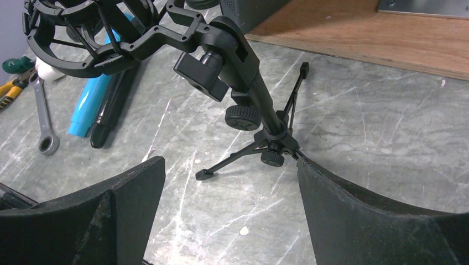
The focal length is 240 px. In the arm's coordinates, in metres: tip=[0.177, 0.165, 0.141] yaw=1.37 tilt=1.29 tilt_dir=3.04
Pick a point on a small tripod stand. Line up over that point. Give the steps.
Small tripod stand: pixel (277, 144)
Where the gripper would land: (276, 192)
Offset right in the picture ≈ 0.017 m
Offset up in the picture ≈ 0.033 m
Picture right, in the arm's axes = (cos(yaw), sin(yaw)) = (cos(1.37), sin(1.37)) = (0.199, 0.980)
Picture up, in the arm's axes = (-sin(yaw), cos(yaw)) = (-0.980, 0.199)
Move = offset right · picture right + offset up · picture up = 0.017 · (0.199, 0.980) + 0.033 · (-0.980, 0.199) = (-0.029, 0.023) m
Goal = tip + move = (0.177, 0.165) + (-0.029, 0.023) = (0.148, 0.188) m
Distance to move = √((-0.029)² + 0.023²) = 0.037 m
Lined up to begin with (within 0.02 m)? 0.037 ≥ 0.02, so no
